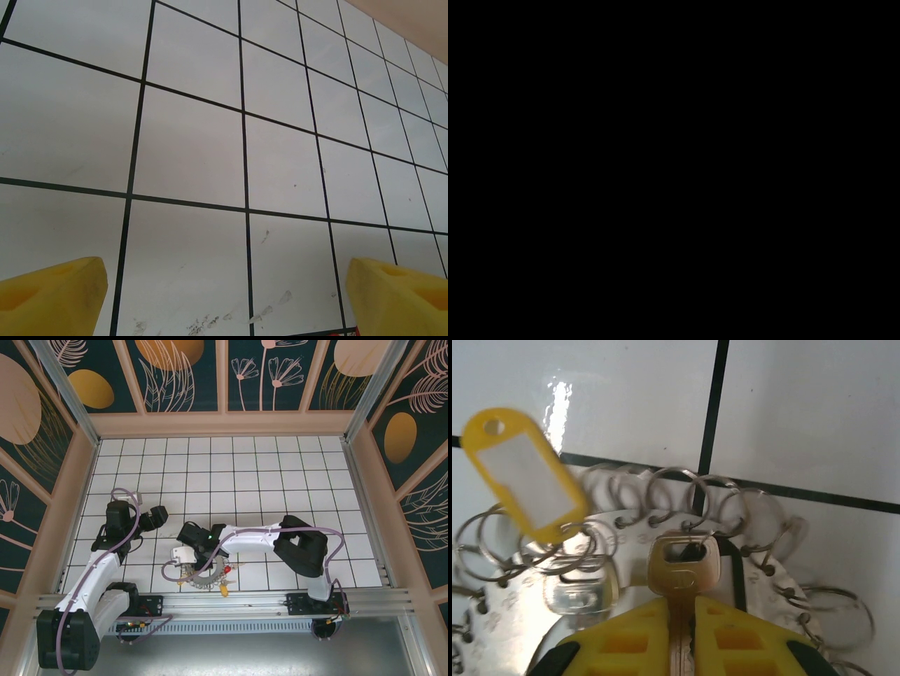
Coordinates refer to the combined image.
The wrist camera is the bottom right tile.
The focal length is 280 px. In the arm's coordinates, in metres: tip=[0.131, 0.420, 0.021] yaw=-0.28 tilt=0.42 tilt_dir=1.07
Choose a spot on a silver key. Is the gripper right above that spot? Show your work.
Silver key: at (578, 593)
Spot straight below the gripper: (679, 603)
Error right in the image: about -0.036 m
Error up in the image: about 0.006 m
Image right, in the arm's axes = (cos(yaw), sin(yaw)) = (cos(-0.28), sin(-0.28)) = (0.961, -0.276)
Image up, in the arm's axes = (-sin(yaw), cos(yaw)) = (0.276, 0.961)
Move = error right * image right + error up * image up = -0.036 * (0.961, -0.276) + 0.006 * (0.276, 0.961) = (-0.033, 0.016) m
Target = tip + move = (0.131, 0.420) + (-0.033, 0.016) = (0.098, 0.436) m
Distance to move = sqrt((-0.033)^2 + 0.016^2) = 0.037 m
Lined up (within 0.02 m)? 0.037 >= 0.02, so no
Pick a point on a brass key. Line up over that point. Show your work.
Brass key: at (679, 575)
Spot straight below the gripper: (679, 603)
Error right in the image: about 0.000 m
Error up in the image: about 0.014 m
Image right, in the arm's axes = (cos(yaw), sin(yaw)) = (cos(-0.28), sin(-0.28)) = (0.961, -0.276)
Image up, in the arm's axes = (-sin(yaw), cos(yaw)) = (0.276, 0.961)
Move = error right * image right + error up * image up = 0.000 * (0.961, -0.276) + 0.014 * (0.276, 0.961) = (0.004, 0.013) m
Target = tip + move = (0.131, 0.420) + (0.004, 0.013) = (0.135, 0.433) m
Distance to move = sqrt(0.004^2 + 0.013^2) = 0.014 m
Lined up to begin with (within 0.02 m)? 0.014 < 0.02, so yes
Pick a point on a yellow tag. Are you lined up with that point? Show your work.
Yellow tag: at (526, 473)
Spot straight below the gripper: (679, 603)
Error right in the image: about -0.051 m
Error up in the image: about 0.049 m
Image right, in the arm's axes = (cos(yaw), sin(yaw)) = (cos(-0.28), sin(-0.28)) = (0.961, -0.276)
Image up, in the arm's axes = (-sin(yaw), cos(yaw)) = (0.276, 0.961)
Move = error right * image right + error up * image up = -0.051 * (0.961, -0.276) + 0.049 * (0.276, 0.961) = (-0.035, 0.061) m
Target = tip + move = (0.131, 0.420) + (-0.035, 0.061) = (0.096, 0.481) m
Distance to move = sqrt((-0.035)^2 + 0.061^2) = 0.070 m
Lined up (within 0.02 m)? 0.070 >= 0.02, so no
